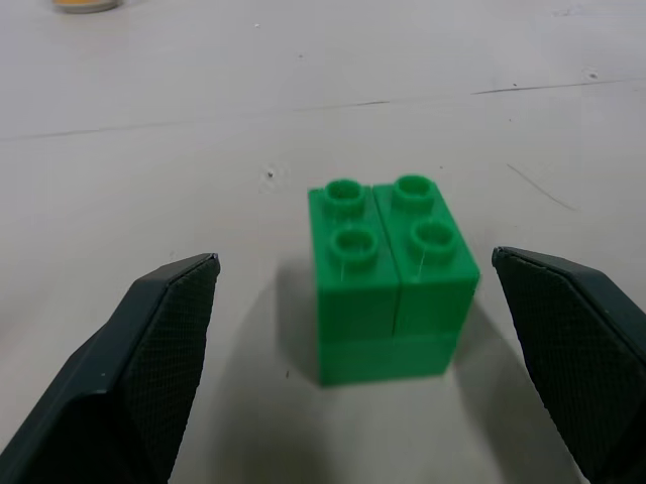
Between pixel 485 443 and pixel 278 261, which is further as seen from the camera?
pixel 278 261

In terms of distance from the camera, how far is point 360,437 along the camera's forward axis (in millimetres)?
96

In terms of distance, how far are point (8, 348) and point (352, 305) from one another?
105 millimetres

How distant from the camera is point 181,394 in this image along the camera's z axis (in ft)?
0.239

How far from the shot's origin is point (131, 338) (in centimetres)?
6.0

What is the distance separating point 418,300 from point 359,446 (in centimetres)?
3.9

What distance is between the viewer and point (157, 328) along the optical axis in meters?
0.065

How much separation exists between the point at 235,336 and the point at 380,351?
45 millimetres

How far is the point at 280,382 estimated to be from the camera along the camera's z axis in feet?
0.349

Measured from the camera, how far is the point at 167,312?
0.225 ft

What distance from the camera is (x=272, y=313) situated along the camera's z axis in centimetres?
12.2

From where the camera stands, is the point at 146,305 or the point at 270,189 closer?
the point at 146,305

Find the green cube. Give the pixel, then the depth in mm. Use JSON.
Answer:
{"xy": [391, 286], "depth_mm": 82}

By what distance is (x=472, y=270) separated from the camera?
0.267ft

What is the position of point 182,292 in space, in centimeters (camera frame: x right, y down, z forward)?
(-2.7, 0.9, 7.6)

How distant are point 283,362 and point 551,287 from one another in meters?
0.070

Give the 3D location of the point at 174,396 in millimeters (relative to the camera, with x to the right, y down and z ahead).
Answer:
(-26, 27, 70)

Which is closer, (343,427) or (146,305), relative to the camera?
(146,305)
